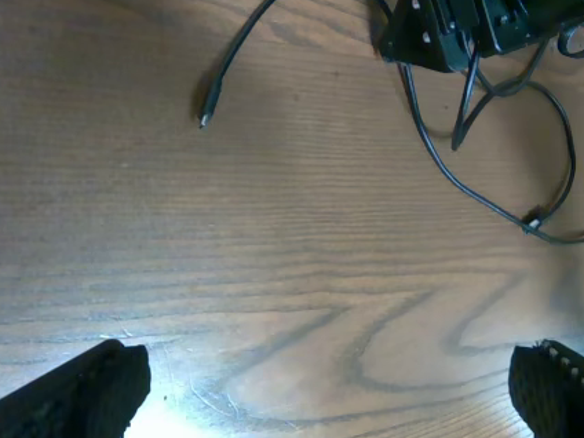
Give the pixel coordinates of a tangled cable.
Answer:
[532, 222]

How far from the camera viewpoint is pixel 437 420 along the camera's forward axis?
34.2cm

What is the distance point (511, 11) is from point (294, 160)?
0.514 ft

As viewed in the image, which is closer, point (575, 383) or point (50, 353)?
point (575, 383)

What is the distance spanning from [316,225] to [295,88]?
93mm

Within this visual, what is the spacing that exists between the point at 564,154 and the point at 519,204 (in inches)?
3.64

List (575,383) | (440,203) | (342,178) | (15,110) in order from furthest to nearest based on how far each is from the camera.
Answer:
(440,203)
(342,178)
(15,110)
(575,383)

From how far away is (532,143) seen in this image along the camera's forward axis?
41.2 centimetres

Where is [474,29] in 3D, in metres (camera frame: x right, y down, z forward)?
(0.105, -0.109, 0.245)

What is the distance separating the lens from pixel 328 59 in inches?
12.37

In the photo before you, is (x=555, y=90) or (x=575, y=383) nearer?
(x=575, y=383)

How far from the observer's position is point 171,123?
26.5 centimetres

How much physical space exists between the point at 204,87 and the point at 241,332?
5.93 inches

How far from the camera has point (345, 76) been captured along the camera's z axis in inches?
12.57

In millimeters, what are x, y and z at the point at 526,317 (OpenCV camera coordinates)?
(216, 91, 395)

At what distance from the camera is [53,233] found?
0.779ft

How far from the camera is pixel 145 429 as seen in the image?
25.2 centimetres

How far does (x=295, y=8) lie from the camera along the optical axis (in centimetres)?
30.4
